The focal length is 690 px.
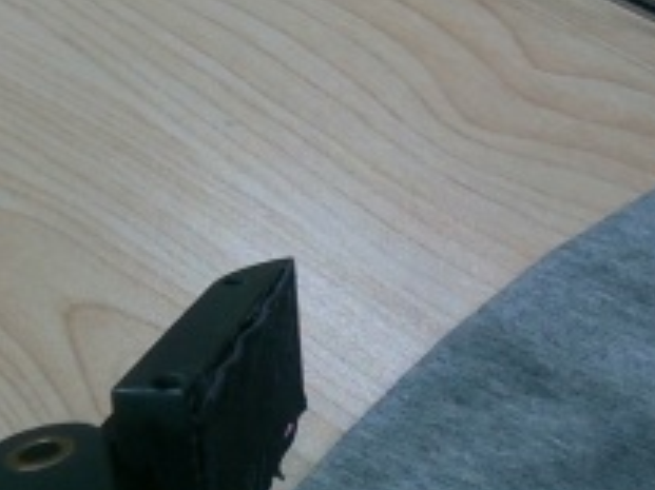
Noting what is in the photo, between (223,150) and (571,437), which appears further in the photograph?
(223,150)

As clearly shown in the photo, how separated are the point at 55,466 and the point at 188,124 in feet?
0.440

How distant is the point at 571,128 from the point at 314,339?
0.262ft

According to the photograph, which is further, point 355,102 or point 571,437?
point 355,102

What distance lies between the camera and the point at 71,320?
0.549 ft

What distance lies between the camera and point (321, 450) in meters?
0.137

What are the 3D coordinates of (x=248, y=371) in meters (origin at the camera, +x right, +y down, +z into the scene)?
(-0.009, 0.014, 0.081)

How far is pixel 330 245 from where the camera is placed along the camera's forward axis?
0.528 feet

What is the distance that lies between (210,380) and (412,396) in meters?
0.065

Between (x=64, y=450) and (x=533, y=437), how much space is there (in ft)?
0.278

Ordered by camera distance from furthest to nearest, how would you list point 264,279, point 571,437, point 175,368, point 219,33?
point 219,33
point 571,437
point 264,279
point 175,368

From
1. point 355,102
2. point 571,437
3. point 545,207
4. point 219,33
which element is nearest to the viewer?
point 571,437

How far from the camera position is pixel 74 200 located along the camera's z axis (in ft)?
0.611

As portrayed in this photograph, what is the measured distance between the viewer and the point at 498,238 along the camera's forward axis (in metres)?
0.151

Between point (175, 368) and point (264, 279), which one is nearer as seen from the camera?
point (175, 368)

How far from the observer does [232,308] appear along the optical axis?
8.7 cm

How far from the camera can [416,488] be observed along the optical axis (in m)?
0.125

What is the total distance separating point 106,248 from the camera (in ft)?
0.577

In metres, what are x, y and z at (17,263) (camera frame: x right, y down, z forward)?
(-0.072, 0.005, 0.180)

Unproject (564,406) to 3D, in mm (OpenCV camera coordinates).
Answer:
(45, 31, 125)

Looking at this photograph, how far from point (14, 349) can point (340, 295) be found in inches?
2.89

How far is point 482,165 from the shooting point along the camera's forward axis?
0.162 metres

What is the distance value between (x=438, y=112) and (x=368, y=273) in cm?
4.8
